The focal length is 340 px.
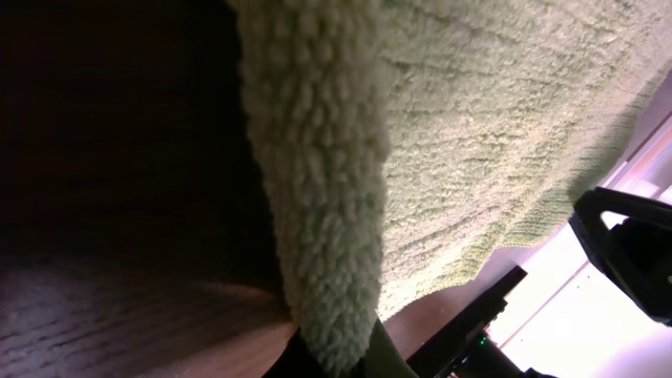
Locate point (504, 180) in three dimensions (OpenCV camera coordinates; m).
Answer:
(0.058, -0.003, 0.118)

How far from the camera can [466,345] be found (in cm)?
41.0

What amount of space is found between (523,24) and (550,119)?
0.193ft

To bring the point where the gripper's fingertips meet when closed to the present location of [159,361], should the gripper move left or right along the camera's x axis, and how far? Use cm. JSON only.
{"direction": "left", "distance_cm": 3.2}

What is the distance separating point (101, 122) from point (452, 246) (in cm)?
11.8

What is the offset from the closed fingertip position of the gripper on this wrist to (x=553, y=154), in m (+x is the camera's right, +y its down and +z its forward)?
(0.092, -0.048, 0.048)

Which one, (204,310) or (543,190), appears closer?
(204,310)

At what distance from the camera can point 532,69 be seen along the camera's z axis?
0.079 metres

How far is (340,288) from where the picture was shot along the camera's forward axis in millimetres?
62

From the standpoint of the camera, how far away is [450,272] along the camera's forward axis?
0.505ft

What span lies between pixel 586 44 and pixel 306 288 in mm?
97

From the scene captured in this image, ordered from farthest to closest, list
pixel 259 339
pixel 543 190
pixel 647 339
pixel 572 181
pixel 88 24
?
1. pixel 647 339
2. pixel 572 181
3. pixel 543 190
4. pixel 259 339
5. pixel 88 24

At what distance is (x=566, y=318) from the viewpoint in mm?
2584

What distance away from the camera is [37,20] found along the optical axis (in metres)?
0.025

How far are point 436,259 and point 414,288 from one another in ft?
0.053

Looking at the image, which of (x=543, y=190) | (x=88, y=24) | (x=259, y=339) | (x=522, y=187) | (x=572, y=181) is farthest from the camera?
(x=572, y=181)

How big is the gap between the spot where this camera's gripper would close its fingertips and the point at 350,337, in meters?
0.032

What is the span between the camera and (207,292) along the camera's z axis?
2.29 inches

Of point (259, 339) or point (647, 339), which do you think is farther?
point (647, 339)

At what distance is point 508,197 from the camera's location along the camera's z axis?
135 mm

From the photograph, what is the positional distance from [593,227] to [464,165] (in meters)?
0.186

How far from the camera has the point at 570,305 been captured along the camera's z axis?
2594 millimetres

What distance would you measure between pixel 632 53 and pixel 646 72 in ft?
0.176

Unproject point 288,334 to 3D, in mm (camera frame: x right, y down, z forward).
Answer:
(-13, 38, 88)

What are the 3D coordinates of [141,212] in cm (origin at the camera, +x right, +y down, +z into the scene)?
(-2.4, 0.3, 4.1)

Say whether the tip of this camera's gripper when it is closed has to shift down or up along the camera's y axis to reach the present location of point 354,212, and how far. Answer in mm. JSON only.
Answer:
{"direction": "up", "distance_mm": 30}
